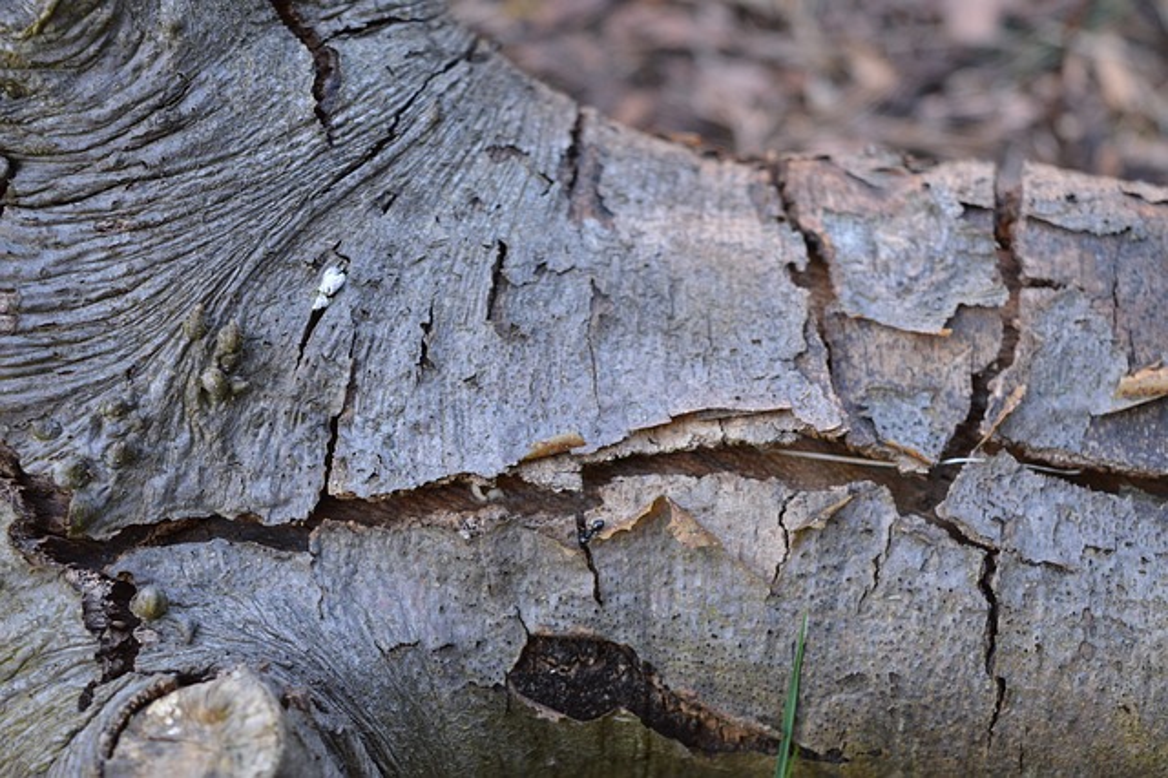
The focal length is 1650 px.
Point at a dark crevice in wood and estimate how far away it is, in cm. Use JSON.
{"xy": [1010, 322], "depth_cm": 40.0}
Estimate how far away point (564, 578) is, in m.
0.375
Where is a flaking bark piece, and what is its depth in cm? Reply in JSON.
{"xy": [900, 236], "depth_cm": 41.8}
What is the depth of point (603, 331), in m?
0.393
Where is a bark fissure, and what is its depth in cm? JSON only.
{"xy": [621, 689], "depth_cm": 38.1}
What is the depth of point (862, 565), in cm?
37.5
